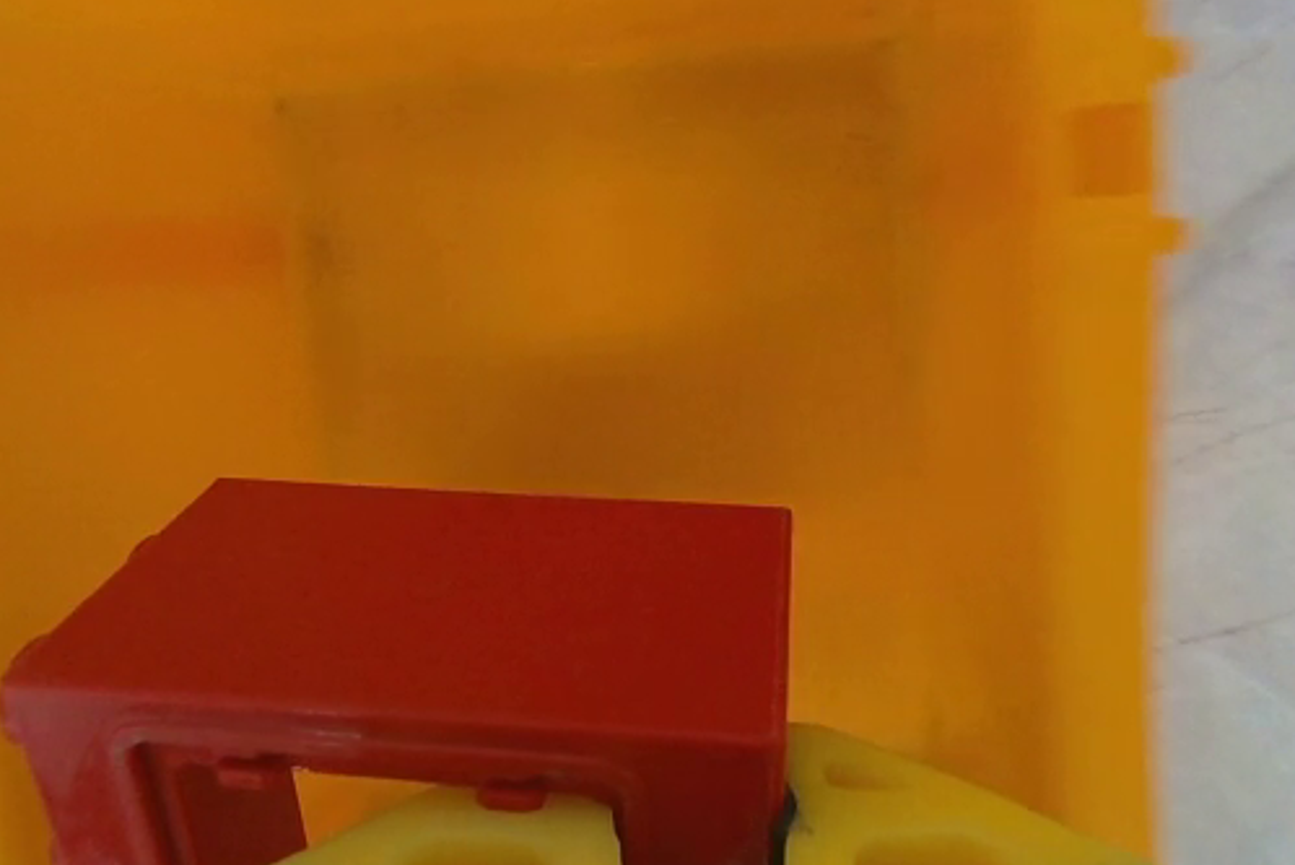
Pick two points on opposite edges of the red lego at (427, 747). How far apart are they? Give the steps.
True span ≈ 5.6 cm
Edges: (15, 736), (783, 758)
Span in pixels = √((783 − 15)² + (758 − 736)²) = 768 px
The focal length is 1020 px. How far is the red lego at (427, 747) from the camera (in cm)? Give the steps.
Depth = focal length × true span ÷ span in pixels = 1020 × 5.6 ÷ 768 = 7.4 cm
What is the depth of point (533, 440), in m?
0.166
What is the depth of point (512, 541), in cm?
8.6
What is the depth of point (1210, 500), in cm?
16.1
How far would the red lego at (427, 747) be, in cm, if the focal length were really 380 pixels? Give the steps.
Depth = focal length × true span ÷ span in pixels = 380 × 5.6 ÷ 768 = 2.8 cm
